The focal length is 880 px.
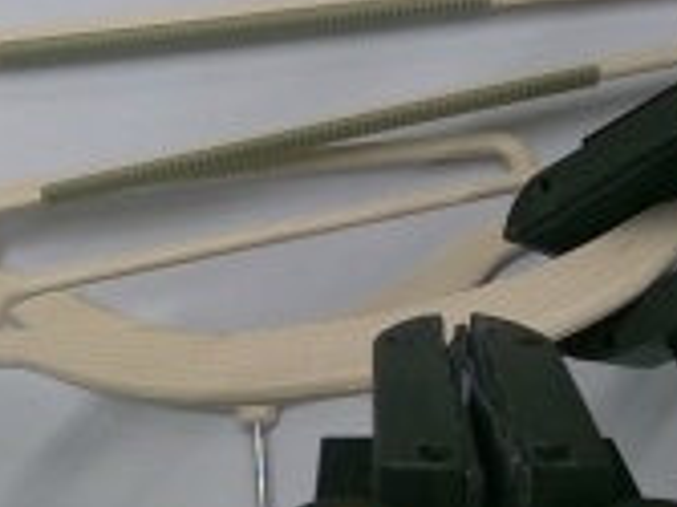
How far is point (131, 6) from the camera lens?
28.6cm

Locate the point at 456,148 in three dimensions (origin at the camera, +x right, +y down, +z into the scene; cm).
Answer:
(3.2, -2.8, 24.4)

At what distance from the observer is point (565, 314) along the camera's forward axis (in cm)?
14.8

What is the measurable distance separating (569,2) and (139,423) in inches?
6.92

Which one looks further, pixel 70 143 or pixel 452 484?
pixel 70 143

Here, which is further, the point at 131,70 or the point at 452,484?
the point at 131,70

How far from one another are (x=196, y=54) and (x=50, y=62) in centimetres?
4.5

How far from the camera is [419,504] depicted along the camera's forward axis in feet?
0.248

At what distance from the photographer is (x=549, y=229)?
0.542ft

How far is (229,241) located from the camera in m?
0.234

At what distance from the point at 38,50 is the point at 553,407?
0.232 metres

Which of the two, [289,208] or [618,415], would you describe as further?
[289,208]

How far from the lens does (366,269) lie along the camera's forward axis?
0.230m

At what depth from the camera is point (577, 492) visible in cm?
7.3

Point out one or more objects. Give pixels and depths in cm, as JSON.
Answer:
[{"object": "chrome hook", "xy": [261, 472], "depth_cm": 20.2}]

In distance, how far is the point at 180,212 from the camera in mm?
244

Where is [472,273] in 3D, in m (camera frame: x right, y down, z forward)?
(0.034, 0.006, 0.224)

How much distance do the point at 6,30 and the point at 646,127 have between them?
0.669 feet
